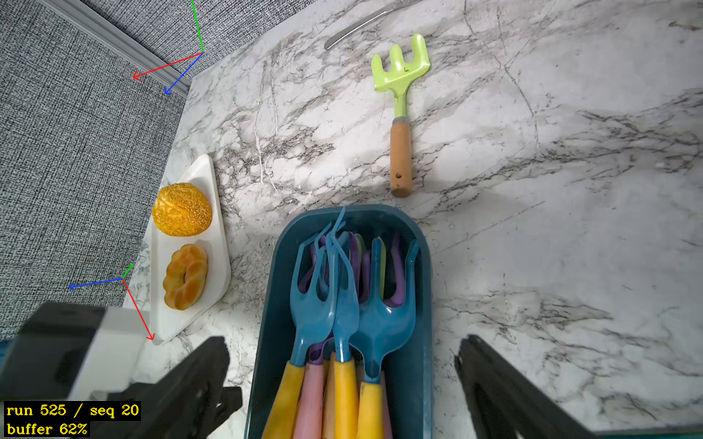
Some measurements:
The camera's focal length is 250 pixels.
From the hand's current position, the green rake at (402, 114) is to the right.
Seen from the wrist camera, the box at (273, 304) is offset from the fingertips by 0.075m to the left.
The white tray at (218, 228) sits 0.451m from the camera.
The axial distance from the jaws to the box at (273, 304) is 0.129m.
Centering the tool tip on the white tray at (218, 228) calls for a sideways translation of 0.232m to the left.
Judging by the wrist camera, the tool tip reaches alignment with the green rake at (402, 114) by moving up.
